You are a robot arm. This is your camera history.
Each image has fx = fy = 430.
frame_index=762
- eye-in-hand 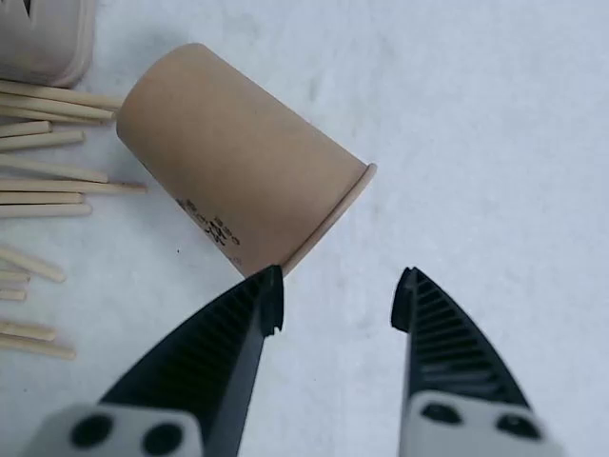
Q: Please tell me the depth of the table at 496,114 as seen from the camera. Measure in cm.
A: 21.7 cm.
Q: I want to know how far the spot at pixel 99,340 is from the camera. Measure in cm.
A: 22.5 cm.
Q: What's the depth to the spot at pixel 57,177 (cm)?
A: 21.0 cm.
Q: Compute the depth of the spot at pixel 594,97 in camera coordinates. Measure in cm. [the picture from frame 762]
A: 21.7 cm.
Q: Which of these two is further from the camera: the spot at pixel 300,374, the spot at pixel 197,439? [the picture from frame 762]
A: The spot at pixel 300,374.
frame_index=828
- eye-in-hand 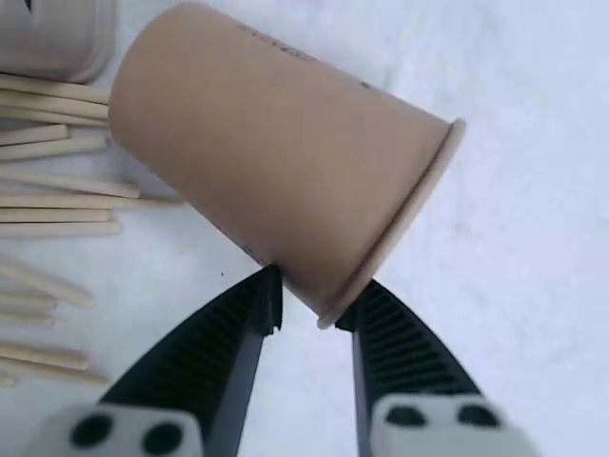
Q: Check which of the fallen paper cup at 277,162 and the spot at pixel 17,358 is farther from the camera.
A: The spot at pixel 17,358.
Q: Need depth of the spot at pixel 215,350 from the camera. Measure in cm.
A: 9.7 cm.
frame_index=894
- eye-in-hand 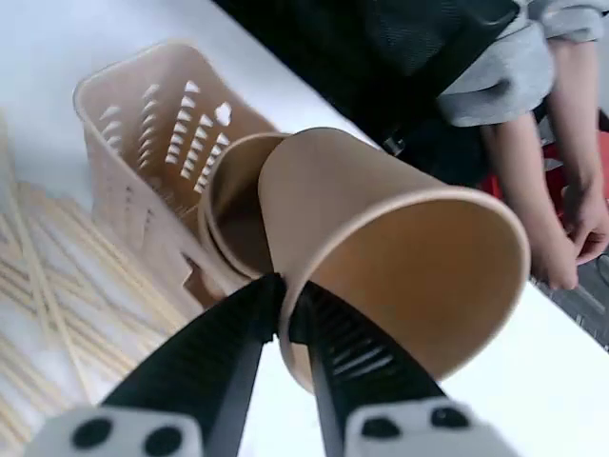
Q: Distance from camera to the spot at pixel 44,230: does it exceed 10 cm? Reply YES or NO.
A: YES.
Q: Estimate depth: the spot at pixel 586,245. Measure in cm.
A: 60.6 cm.
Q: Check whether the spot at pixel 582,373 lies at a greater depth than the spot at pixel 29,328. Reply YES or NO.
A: YES.
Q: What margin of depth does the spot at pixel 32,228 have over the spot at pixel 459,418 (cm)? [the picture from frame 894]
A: 24.3 cm.
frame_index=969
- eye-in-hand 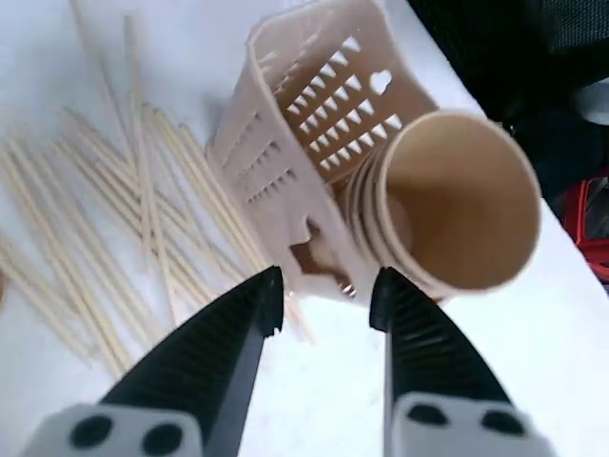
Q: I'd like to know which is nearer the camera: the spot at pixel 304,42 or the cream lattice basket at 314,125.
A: The spot at pixel 304,42.
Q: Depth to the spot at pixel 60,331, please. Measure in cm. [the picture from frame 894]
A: 30.3 cm.
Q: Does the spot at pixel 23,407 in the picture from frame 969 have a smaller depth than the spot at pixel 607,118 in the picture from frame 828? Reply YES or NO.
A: NO.
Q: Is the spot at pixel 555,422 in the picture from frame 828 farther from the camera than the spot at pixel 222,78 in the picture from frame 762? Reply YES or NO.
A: YES.
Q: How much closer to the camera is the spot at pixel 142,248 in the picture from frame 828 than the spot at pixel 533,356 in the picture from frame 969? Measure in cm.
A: 23.4 cm.
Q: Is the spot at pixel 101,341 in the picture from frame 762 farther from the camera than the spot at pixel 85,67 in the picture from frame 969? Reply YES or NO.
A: NO.
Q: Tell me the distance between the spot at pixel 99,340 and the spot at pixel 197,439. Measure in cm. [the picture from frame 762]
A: 17.6 cm.
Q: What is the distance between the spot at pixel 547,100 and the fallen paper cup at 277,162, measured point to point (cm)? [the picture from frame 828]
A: 11.6 cm.
